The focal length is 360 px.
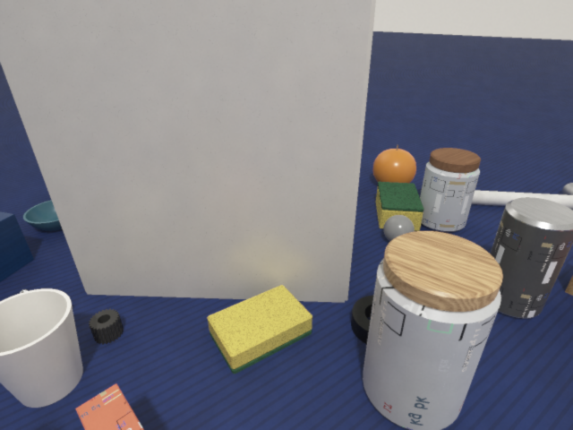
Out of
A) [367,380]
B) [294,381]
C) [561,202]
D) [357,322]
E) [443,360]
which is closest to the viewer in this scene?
[443,360]

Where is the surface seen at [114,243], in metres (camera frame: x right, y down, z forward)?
(-0.193, 0.032, 0.406)

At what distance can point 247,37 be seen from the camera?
295mm

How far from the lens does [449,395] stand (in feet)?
0.89

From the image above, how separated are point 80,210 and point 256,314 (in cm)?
21.9

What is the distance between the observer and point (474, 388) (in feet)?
1.09

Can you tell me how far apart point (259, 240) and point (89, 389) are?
21.0 cm

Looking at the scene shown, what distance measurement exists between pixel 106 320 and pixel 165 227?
4.62 inches

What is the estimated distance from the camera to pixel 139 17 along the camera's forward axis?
0.29 m

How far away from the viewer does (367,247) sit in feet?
1.73

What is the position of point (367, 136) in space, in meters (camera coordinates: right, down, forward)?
(0.220, -0.213, 0.986)

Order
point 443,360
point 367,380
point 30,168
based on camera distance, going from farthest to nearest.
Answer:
point 30,168
point 367,380
point 443,360

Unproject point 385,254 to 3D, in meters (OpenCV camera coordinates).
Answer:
(0.073, 0.029, 0.267)

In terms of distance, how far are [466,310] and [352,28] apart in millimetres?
226

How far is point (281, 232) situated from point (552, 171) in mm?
689

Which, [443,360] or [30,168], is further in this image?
[30,168]

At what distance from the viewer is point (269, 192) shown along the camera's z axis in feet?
1.19

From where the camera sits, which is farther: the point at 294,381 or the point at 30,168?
the point at 30,168

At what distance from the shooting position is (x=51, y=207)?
24.03 inches

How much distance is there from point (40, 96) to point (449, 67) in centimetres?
224.9

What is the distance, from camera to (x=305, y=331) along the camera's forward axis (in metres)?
0.38

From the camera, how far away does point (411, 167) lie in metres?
0.66
